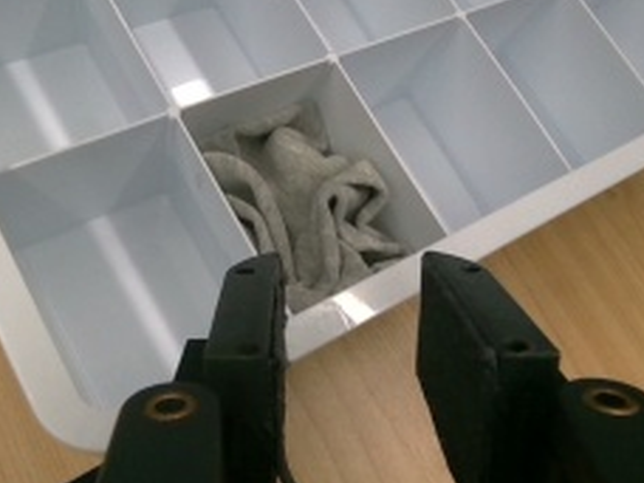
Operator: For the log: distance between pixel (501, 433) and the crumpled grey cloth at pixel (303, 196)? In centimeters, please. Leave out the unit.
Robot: 14.5
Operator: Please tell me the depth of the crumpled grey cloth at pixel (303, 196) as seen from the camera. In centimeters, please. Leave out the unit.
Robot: 21.1
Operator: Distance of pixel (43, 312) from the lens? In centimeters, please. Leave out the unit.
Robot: 20.3
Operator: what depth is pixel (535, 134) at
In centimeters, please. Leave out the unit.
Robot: 22.6
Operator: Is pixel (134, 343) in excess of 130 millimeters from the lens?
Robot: Yes.
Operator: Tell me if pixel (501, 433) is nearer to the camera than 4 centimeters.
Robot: No.
